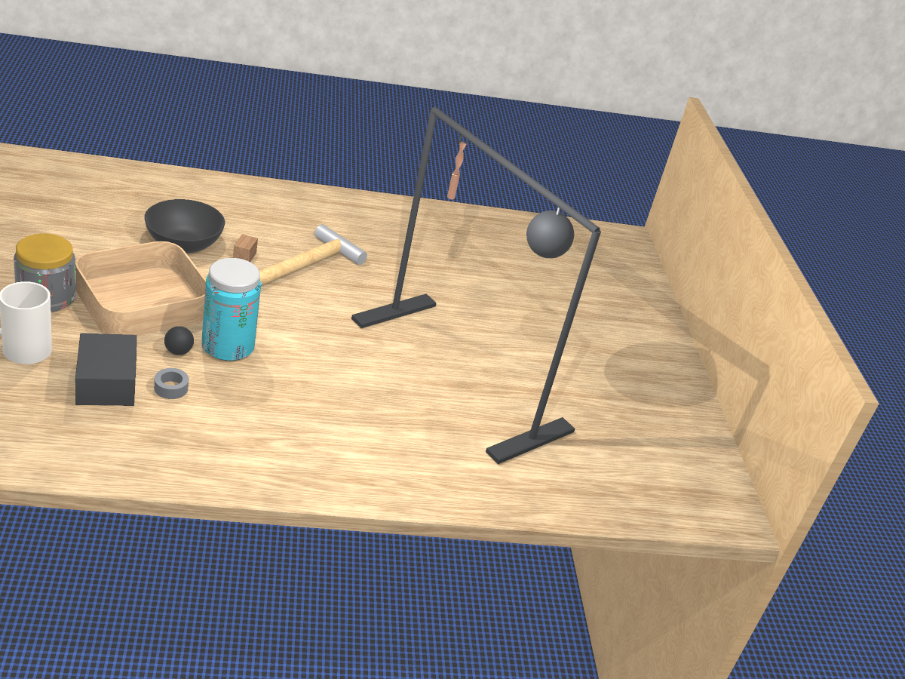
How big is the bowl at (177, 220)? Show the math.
Real size ≈ 13.1 cm
Endpoints: (147, 209), (218, 237)
Size in pixels = √((218 - 147)² + (237 - 209)²) = 76 px
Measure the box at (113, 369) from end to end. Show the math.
Real size ≈ 8.0 cm
Endpoints: (76, 368), (135, 370)
Size in pixels = √((135 - 76)² + (370 - 368)²) = 59 px
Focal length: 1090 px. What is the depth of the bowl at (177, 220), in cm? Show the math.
Distance = focal length × real size / size in pixels = 1090 × 13.1 / 76 = 187.9 cm
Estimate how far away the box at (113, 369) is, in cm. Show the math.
Distance = focal length × real size / size in pixels = 1090 × 8.0 / 59 = 147.8 cm
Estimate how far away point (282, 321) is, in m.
1.812
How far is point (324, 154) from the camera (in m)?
3.929
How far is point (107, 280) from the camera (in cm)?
180.4
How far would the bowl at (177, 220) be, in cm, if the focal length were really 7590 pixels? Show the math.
Distance = focal length × real size / size in pixels = 7590 × 13.1 / 76 = 1308.3 cm
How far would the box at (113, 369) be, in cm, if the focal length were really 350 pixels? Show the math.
Distance = focal length × real size / size in pixels = 350 × 8.0 / 59 = 47.5 cm
